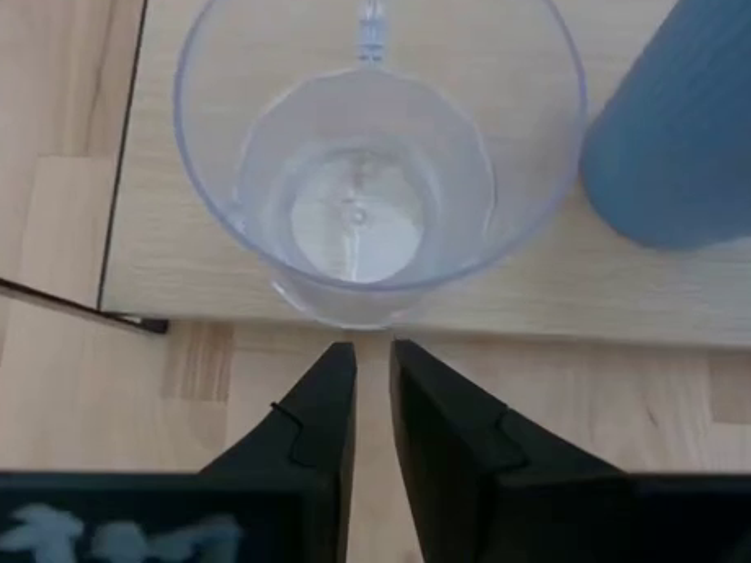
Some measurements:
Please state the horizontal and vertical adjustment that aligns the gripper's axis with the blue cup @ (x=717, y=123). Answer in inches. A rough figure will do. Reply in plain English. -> It's 3 in to the right and 2 in up in the gripper's frame.
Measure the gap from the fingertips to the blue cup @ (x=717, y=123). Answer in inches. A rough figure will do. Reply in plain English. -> 3 in from the fingertips.
